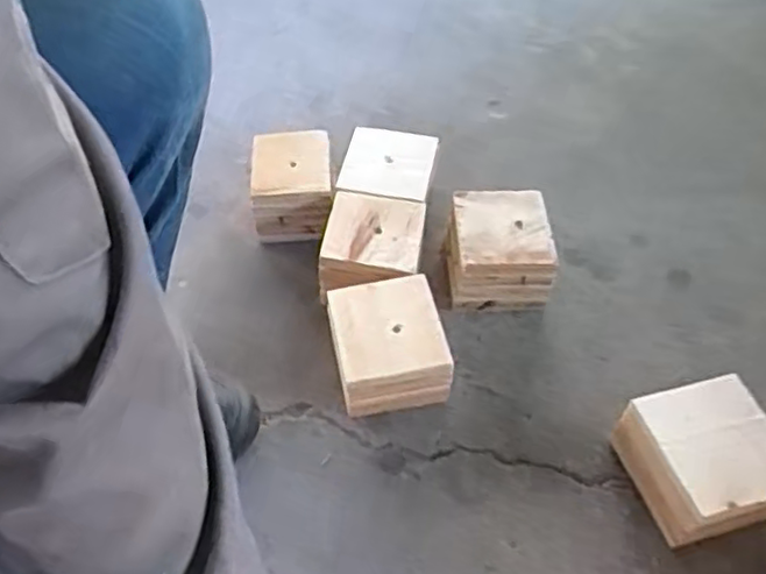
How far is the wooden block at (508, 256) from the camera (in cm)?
73.7
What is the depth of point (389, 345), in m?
0.62
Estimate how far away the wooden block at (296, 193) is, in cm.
81.2
